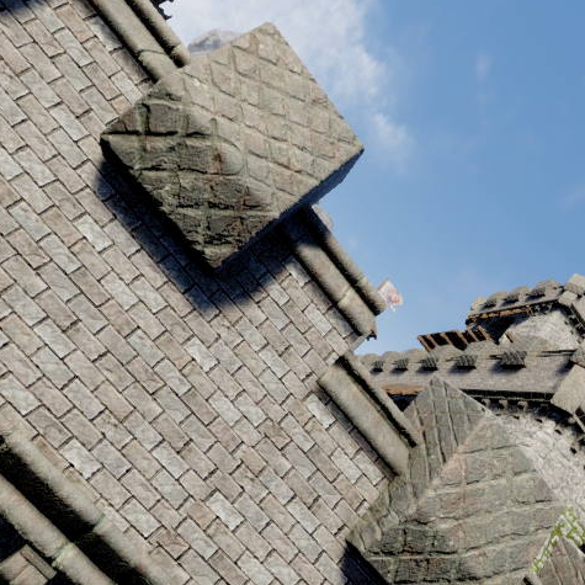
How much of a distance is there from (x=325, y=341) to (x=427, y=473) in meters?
1.53

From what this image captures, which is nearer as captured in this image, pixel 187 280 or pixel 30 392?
pixel 30 392

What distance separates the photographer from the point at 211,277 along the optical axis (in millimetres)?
3530

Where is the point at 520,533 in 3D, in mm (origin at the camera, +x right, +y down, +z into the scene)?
(2153, 2287, 3526)

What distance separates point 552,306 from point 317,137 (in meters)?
35.7

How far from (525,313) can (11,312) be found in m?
38.6

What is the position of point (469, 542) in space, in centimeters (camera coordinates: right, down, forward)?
(159, 224, 333)

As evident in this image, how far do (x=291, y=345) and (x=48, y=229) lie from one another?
221cm

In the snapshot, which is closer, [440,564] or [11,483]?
[11,483]

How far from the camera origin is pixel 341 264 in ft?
13.3

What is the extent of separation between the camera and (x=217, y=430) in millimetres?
3273

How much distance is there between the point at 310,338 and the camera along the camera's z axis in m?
3.73

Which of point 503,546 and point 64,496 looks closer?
point 64,496

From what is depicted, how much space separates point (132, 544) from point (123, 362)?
1411mm

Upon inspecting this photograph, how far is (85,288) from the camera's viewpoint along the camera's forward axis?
317 centimetres

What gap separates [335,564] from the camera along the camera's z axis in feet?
11.2

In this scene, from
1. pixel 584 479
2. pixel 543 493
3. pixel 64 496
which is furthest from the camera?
pixel 584 479

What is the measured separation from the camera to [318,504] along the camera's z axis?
3463mm

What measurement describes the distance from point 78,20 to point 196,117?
149 centimetres

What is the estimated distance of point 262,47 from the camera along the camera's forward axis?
356cm

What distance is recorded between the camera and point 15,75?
10.9 feet

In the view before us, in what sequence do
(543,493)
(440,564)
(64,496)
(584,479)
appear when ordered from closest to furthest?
(64,496) < (440,564) < (543,493) < (584,479)

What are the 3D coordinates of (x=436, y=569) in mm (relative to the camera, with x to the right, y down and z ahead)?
(1278, 2462, 3272)
